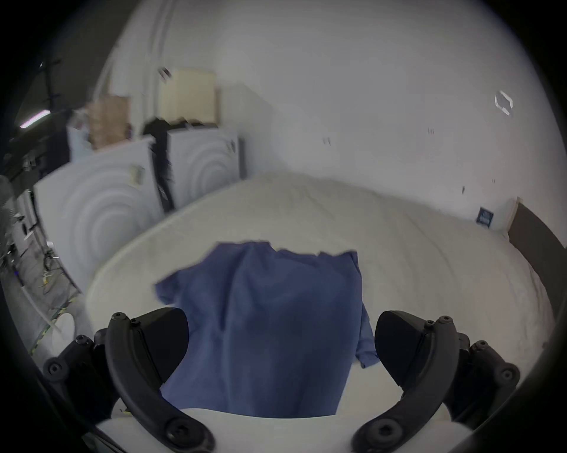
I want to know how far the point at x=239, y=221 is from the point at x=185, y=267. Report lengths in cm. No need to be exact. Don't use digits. twenty-two centimetres
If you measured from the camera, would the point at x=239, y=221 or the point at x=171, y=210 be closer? the point at x=239, y=221
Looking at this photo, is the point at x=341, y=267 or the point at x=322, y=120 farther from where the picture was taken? the point at x=322, y=120
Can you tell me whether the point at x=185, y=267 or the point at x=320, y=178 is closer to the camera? the point at x=185, y=267
